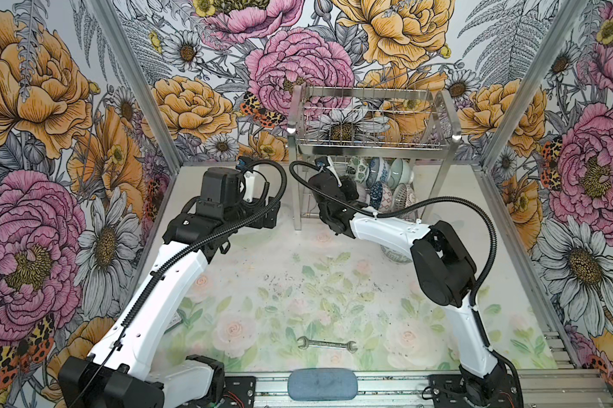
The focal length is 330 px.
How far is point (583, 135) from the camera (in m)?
0.83
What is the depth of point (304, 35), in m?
0.91
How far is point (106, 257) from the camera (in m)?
0.86
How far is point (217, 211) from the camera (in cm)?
56.1
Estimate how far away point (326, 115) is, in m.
1.11
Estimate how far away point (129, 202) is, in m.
0.96
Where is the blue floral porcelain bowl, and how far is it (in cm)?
(384, 167), 105.3 cm
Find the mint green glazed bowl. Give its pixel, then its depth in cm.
(400, 172), 105.2 cm
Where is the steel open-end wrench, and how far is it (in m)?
(307, 342), 0.822 m
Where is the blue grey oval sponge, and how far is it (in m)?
(303, 385), 0.745 m
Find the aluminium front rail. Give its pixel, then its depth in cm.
(544, 392), 78.3 cm
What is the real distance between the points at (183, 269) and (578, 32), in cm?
108.0
